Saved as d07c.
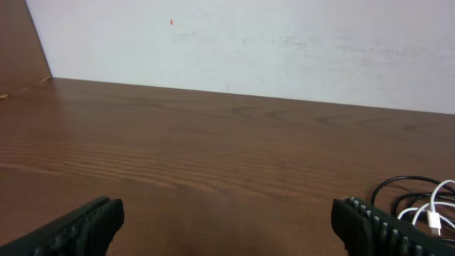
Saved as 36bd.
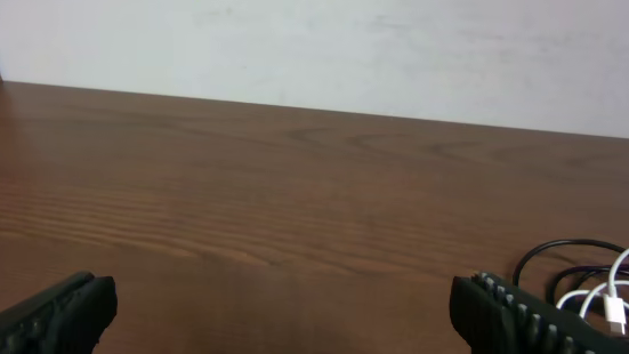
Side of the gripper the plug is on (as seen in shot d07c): right
